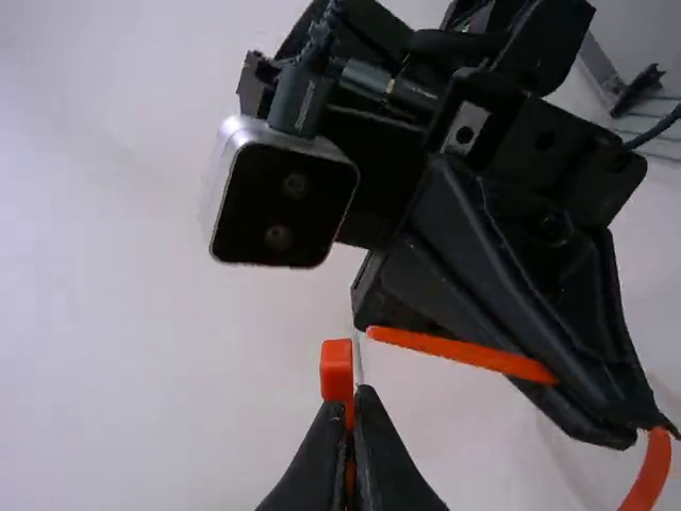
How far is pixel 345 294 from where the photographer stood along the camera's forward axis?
1039 millimetres

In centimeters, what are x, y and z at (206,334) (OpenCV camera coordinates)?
(-22.5, 11.9, 65.4)

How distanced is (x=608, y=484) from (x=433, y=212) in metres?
0.445

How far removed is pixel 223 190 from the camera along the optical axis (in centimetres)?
11.8

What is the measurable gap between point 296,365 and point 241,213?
679 mm

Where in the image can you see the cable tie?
[458,352]

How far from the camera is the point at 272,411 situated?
0.636 m

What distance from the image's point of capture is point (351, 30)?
0.200 meters

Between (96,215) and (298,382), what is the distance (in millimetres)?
437

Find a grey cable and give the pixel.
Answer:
[301,91]

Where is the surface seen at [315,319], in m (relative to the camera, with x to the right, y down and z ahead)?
(-0.078, 0.138, 0.953)

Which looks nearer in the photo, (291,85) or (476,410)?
(291,85)

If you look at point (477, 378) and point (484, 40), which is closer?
point (484, 40)

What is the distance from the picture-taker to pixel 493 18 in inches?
8.16

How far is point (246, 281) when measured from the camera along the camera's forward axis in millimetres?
855

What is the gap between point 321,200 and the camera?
13.4 centimetres

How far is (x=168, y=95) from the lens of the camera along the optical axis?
0.840 meters

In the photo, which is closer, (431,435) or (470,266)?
(470,266)

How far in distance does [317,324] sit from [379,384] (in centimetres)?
19.8
